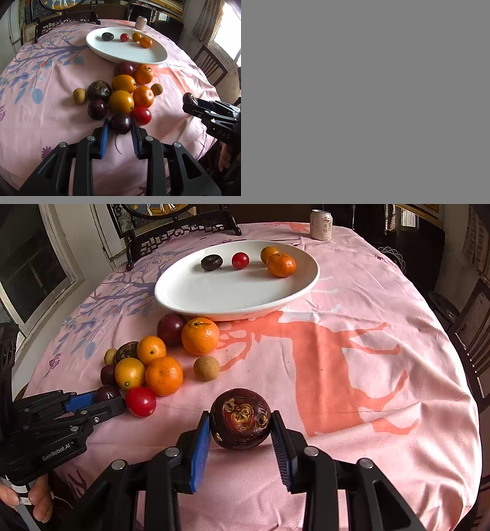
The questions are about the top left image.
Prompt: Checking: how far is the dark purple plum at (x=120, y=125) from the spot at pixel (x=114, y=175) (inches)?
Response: Best guess: 3 inches.

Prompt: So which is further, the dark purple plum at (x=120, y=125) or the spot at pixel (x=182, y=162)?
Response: My answer is the dark purple plum at (x=120, y=125).

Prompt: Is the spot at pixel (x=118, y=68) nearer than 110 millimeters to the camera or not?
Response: No.

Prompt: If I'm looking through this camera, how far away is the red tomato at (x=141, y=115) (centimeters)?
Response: That's 13 centimeters.

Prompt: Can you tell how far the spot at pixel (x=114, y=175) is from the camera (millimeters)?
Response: About 89 millimeters from the camera.

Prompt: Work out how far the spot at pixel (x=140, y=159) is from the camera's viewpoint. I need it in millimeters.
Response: Depth: 64 millimeters.

